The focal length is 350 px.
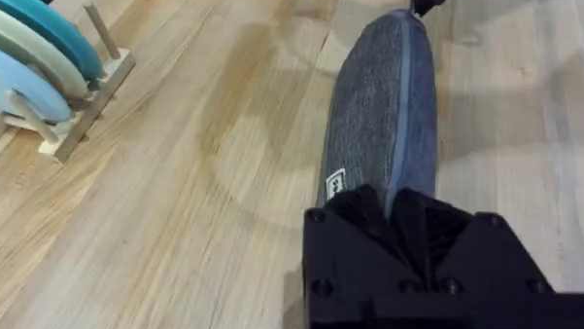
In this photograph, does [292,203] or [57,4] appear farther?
[57,4]

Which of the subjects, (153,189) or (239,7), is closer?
(153,189)

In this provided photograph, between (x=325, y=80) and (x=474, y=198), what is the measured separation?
17.5 centimetres

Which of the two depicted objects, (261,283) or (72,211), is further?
(72,211)

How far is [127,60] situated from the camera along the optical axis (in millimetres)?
349

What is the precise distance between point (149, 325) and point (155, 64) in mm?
247

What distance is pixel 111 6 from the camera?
1.346ft

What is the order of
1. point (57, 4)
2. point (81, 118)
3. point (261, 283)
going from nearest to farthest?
point (261, 283) < point (81, 118) < point (57, 4)

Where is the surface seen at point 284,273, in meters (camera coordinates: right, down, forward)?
(-0.006, 0.078, 0.253)

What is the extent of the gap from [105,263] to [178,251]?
0.167 feet

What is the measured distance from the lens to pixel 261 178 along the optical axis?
29.4cm

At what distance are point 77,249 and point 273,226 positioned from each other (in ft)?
0.470

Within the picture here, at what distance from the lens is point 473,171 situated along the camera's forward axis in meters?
0.302

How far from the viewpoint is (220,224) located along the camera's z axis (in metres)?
0.271

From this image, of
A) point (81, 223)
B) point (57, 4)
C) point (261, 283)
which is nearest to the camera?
point (261, 283)

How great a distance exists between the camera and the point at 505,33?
40.1 cm

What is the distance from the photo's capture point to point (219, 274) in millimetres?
251

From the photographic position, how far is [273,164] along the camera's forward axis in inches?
11.84

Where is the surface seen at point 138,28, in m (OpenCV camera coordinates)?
(-0.168, -0.148, 0.390)

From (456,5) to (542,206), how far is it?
268mm

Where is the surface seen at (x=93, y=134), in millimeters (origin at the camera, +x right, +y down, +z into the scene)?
(-174, -26, 313)

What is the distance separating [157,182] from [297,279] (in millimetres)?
137

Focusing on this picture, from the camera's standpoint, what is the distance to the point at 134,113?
0.327 metres
